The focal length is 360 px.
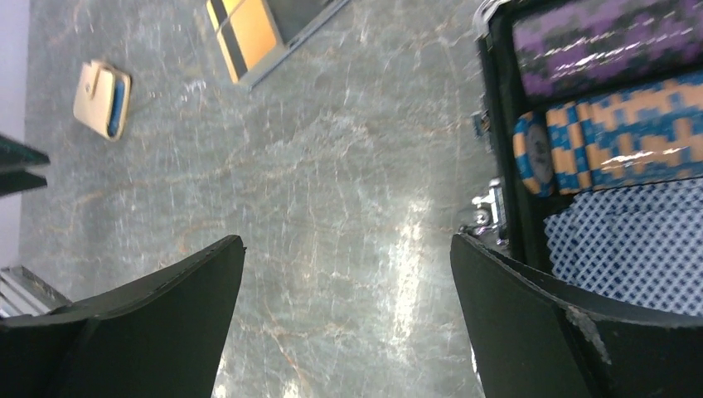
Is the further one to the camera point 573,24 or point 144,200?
point 144,200

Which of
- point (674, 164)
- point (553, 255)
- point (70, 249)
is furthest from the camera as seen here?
point (70, 249)

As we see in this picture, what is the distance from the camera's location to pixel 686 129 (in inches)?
4.92

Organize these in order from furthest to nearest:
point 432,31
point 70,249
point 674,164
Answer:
1. point 70,249
2. point 432,31
3. point 674,164

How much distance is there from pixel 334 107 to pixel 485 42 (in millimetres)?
119

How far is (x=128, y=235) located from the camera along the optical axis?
0.419 m

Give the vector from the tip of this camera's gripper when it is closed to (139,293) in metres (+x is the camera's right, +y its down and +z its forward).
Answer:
(-0.049, 0.005, -0.065)

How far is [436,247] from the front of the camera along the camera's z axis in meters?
0.220

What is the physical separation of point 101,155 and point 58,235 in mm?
176

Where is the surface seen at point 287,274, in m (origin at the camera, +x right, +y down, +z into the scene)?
(-0.050, 0.059, 0.285)

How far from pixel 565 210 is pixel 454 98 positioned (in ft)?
0.302

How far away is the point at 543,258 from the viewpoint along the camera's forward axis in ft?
0.510

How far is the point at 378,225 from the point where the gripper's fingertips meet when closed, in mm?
94

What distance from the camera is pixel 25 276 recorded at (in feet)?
2.007

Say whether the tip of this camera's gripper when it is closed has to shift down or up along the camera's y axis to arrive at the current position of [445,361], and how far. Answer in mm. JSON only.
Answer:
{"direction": "down", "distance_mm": 81}

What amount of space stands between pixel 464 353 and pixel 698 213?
13.2 centimetres

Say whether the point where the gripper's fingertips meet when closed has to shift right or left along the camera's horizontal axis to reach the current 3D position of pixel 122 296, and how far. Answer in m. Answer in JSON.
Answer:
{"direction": "left", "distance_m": 0.052}

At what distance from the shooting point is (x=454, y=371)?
0.213 metres

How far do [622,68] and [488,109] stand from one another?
0.051 metres

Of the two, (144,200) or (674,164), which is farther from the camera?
(144,200)

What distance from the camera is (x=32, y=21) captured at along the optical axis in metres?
0.578

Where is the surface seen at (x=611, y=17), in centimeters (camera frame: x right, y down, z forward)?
(10.1, -7.1, 13.7)

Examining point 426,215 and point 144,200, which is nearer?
point 426,215

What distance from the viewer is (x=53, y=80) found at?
0.536 m

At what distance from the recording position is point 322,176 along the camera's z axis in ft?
0.873

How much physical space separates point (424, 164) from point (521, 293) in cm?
14.2

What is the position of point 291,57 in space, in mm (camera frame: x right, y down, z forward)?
(-46, -113, 282)
